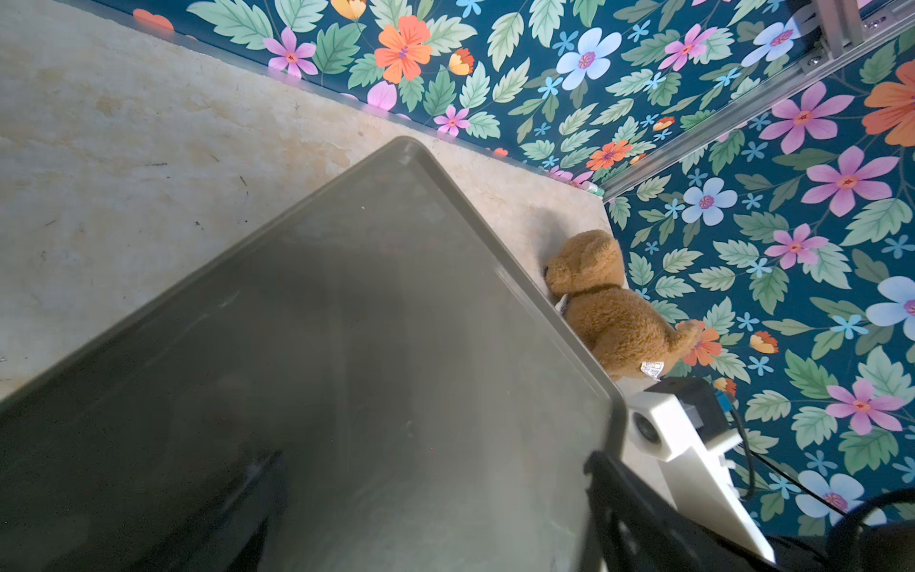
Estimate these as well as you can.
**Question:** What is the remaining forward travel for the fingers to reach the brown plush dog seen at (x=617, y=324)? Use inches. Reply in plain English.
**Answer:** The brown plush dog seen at (x=617, y=324) lies ahead of the gripper tips, along the gripper axis, by 12.4 in.

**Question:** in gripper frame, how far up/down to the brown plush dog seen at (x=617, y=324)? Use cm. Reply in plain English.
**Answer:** The up/down offset of the brown plush dog seen at (x=617, y=324) from the tool axis, in the tool frame, is 15.8 cm down.

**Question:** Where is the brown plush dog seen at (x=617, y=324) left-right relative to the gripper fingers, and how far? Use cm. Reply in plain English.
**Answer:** I need to move sideways to line up with the brown plush dog seen at (x=617, y=324), and the move is 24.7 cm right.

